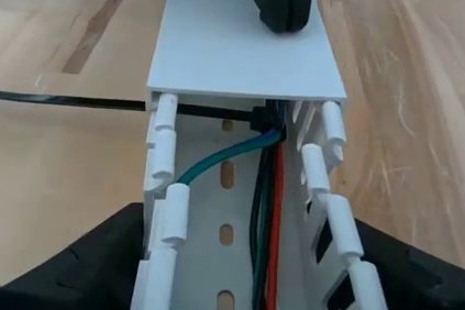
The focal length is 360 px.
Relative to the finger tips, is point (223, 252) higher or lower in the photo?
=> Lower
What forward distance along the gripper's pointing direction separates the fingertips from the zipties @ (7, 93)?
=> Roughly 6.1 cm
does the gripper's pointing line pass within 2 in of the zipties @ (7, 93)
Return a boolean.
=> False
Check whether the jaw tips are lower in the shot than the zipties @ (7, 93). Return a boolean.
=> True
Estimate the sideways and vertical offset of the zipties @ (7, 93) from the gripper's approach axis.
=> Left: 9.5 cm / up: 2.7 cm
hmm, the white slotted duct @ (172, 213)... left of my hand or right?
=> Left
